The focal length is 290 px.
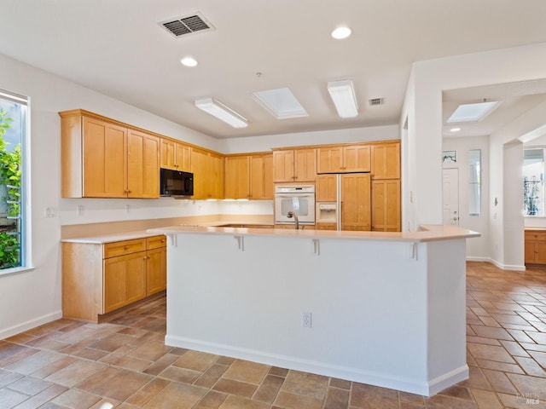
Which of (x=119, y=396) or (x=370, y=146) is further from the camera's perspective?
(x=370, y=146)

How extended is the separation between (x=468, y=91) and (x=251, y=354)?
3.30 metres

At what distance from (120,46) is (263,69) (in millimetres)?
1422

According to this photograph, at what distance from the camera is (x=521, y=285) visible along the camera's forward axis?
4.67 m

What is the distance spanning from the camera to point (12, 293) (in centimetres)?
305

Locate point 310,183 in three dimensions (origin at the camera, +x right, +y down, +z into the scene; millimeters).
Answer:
(715, -394, 5555)

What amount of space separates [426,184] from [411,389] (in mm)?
1867

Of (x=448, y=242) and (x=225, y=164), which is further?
(x=225, y=164)

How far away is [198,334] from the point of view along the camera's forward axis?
2.74 m

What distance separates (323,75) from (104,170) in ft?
9.63

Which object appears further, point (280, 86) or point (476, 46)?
point (280, 86)

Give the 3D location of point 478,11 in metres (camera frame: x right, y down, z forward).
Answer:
(1.58, -1.49, 2.28)

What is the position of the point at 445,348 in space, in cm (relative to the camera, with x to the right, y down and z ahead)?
(127, 107, 218)

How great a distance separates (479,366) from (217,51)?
3644 mm

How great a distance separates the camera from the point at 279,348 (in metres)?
2.46

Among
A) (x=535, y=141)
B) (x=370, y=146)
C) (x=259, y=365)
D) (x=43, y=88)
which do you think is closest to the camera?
(x=259, y=365)

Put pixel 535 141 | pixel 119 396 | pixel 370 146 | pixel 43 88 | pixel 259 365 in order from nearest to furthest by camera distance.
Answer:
pixel 119 396 → pixel 259 365 → pixel 43 88 → pixel 370 146 → pixel 535 141

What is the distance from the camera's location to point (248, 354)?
2.54m

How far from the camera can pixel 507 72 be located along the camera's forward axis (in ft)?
9.25

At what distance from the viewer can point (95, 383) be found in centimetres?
223

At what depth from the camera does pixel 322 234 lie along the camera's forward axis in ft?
7.47

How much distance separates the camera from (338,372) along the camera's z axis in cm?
227

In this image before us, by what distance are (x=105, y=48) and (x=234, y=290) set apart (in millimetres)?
2585
